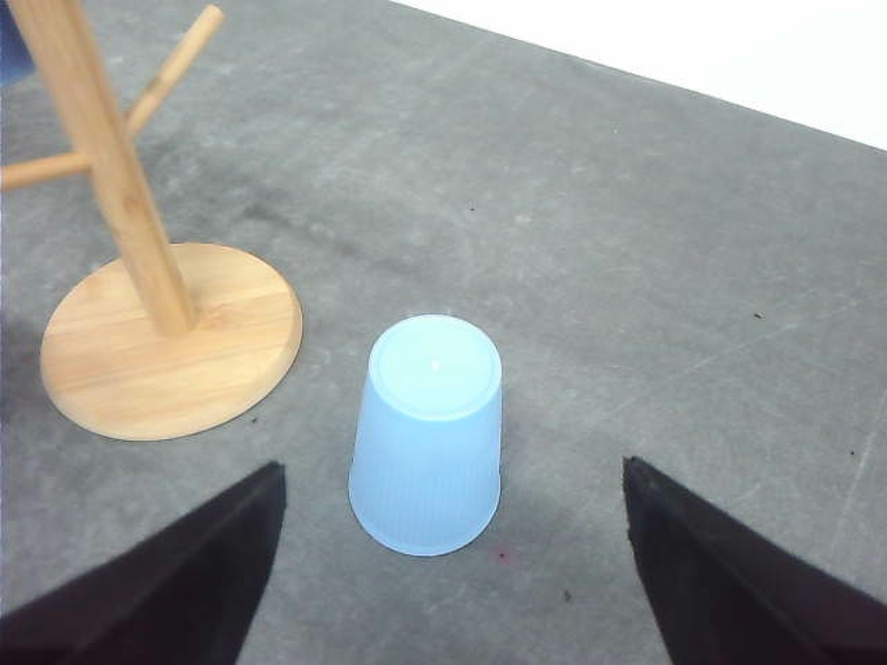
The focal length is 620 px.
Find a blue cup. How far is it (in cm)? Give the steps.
Pixel: (423, 481)
Opposite edges: (357, 433), (499, 436)
Size in the image = √((499 - 357)² + (436 - 433)²) = 142 px
Real size ≈ 6.4 cm
Distance from the camera = focal length · real size / size in the image = 620 · 6.4 / 142 = 27.9 cm
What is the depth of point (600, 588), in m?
0.318
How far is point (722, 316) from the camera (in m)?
0.446
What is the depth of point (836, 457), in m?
0.379
